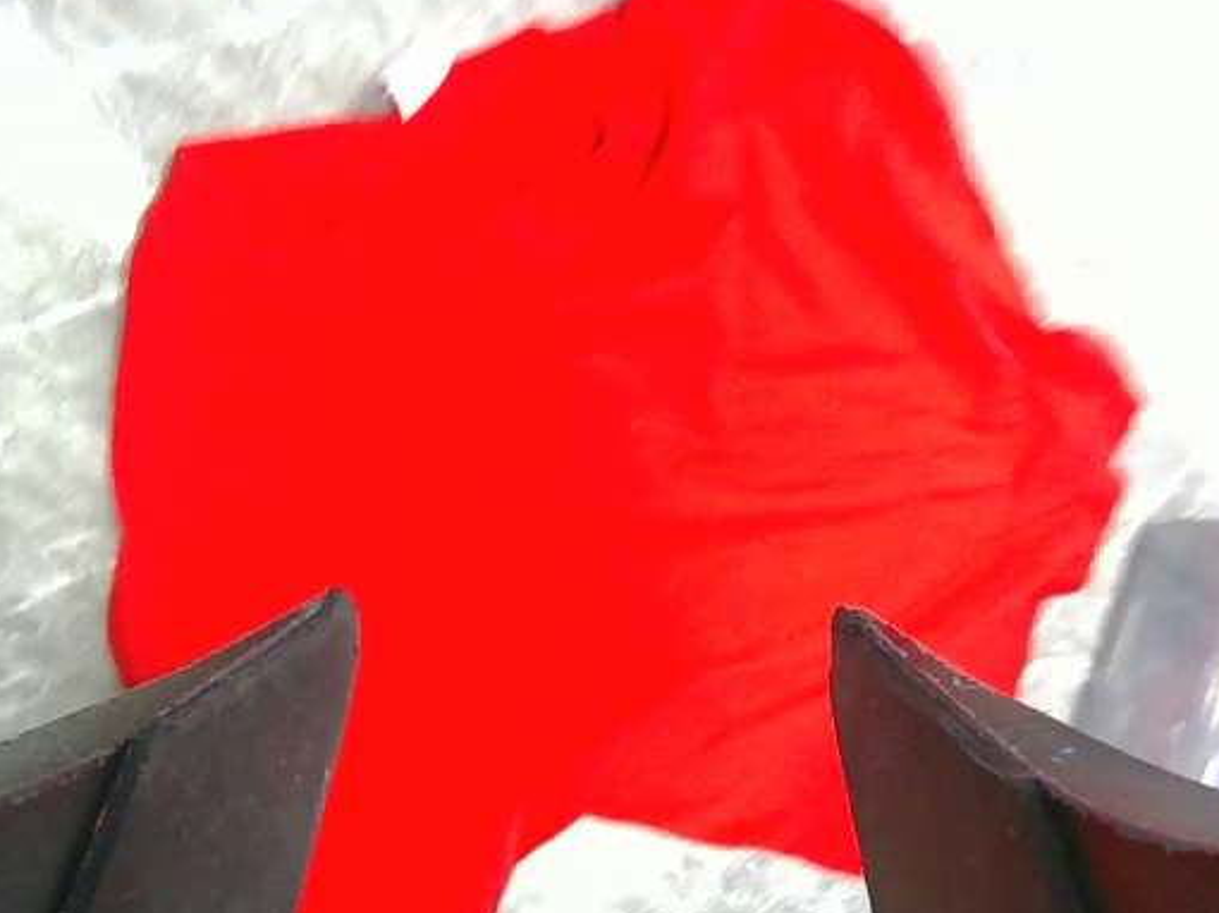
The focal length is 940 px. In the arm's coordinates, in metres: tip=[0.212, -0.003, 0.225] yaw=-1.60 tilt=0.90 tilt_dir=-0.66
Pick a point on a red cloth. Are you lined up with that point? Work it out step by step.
Red cloth: at (634, 362)
Spot straight below the gripper: (238, 462)
Offset right in the image ≈ 0.166 m
Offset up in the image ≈ 0.031 m
Image right, in the arm's axes = (cos(yaw), sin(yaw)) = (cos(-1.60), sin(-1.60)) = (-0.029, -1.000)
Image up, in the arm's axes = (-sin(yaw), cos(yaw)) = (1.000, -0.029)
Move = offset right × image right + offset up × image up = 0.166 × (-0.029, -1.000) + 0.031 × (1.000, -0.029) = (0.026, -0.167) m
Goal = tip + move = (0.212, -0.003) + (0.026, -0.167) = (0.238, -0.170) m
Length of the move = √(0.026² + (-0.167)²) = 0.169 m
Lined up (within 0.02 m)? 0.169 ≥ 0.02, so no
